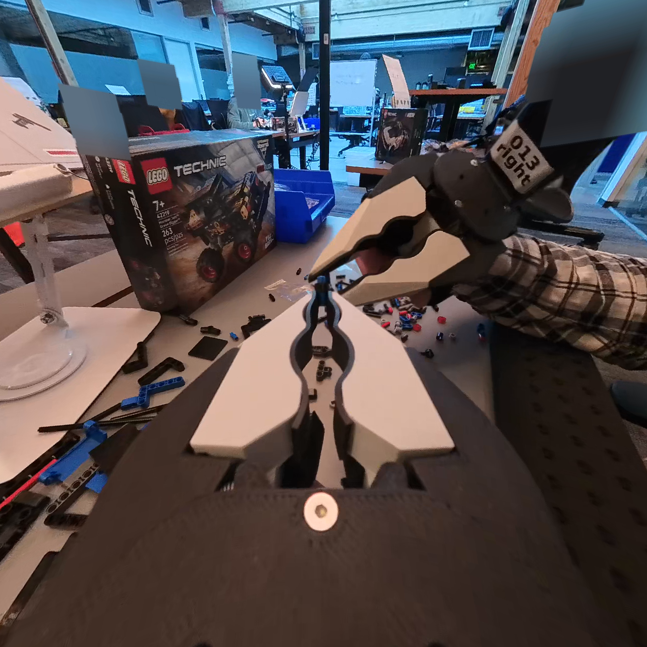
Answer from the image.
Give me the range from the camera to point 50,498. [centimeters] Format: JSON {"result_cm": 19.6}
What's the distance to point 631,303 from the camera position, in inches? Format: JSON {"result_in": 10.0}
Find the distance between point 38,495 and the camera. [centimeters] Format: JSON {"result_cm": 19.2}
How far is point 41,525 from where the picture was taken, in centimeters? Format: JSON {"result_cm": 18.5}
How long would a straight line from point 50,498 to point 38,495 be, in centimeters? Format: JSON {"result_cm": 0.8}
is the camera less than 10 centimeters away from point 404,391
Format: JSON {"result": true}
